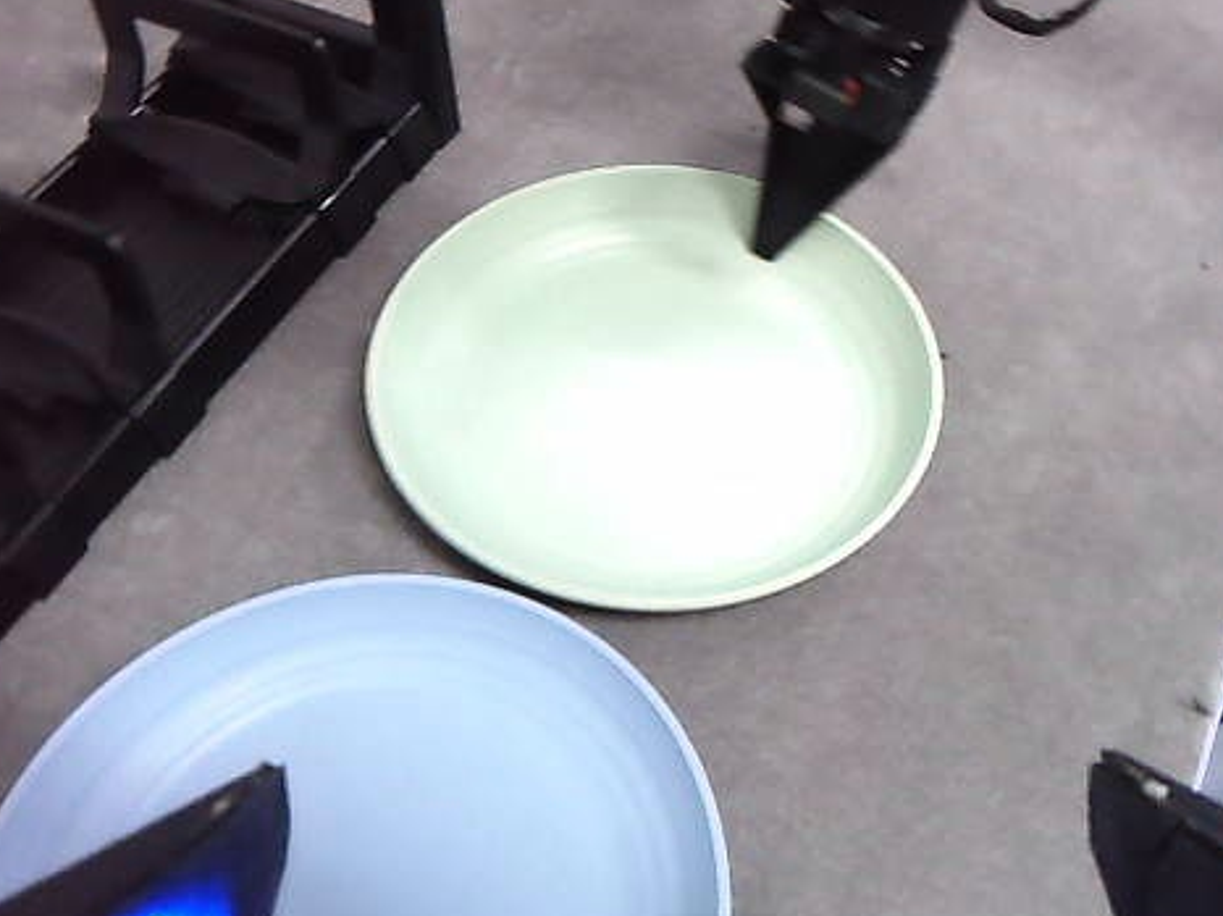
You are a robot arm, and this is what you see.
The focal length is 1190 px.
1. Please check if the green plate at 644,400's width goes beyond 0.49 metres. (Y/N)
N
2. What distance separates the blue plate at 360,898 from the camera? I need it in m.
0.335
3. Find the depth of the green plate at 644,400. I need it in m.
0.437
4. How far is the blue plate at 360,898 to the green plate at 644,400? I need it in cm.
19.9
